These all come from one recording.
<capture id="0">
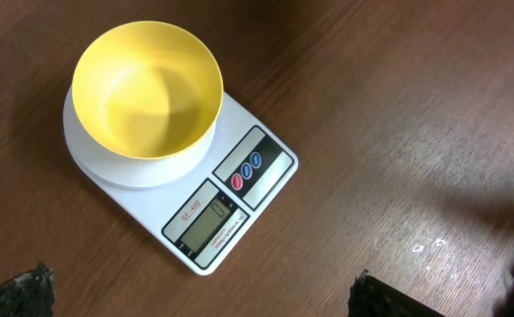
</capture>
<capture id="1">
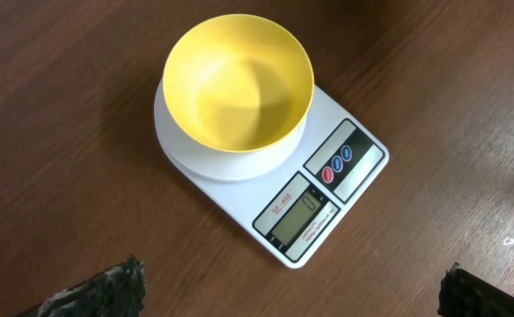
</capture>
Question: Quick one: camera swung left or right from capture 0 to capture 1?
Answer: left

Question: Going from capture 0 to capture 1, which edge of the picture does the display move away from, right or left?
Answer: left

